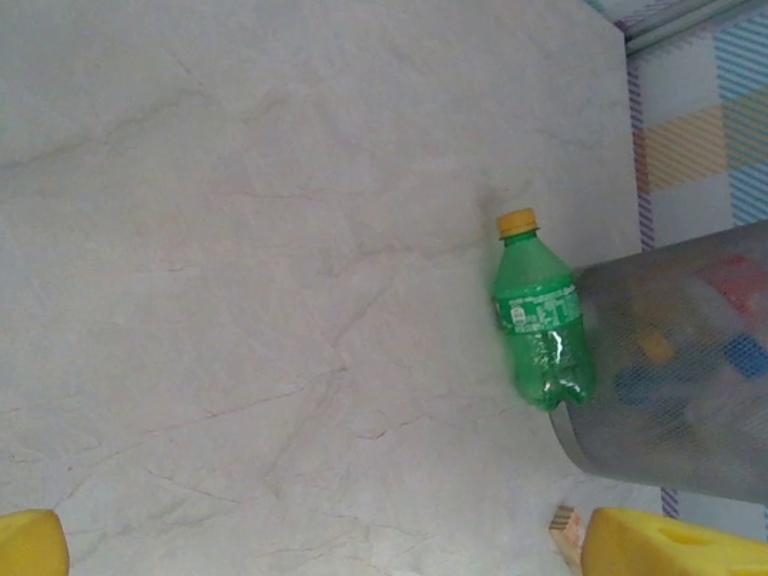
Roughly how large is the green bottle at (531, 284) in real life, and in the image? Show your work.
Real span ≈ 15.4 cm
Edges: (512, 212), (563, 399)
Span in the image = √((563 − 512)² + (399 − 212)²) = 194 px
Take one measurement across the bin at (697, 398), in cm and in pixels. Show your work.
Real span ≈ 20.0 cm
Edges: (666, 247), (666, 486)
Span in the image = 486 − 247 = 239 px
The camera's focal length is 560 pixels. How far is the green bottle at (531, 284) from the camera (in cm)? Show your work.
Depth = focal length × real span ÷ span in the image = 560 × 15.4 ÷ 194 = 44.5 cm
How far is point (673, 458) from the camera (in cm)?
43.2
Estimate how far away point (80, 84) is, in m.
0.274
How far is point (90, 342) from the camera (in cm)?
26.5
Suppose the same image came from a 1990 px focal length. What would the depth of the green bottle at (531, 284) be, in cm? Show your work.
Depth = focal length × real span ÷ span in the image = 1990 × 15.4 ÷ 194 = 158.0 cm
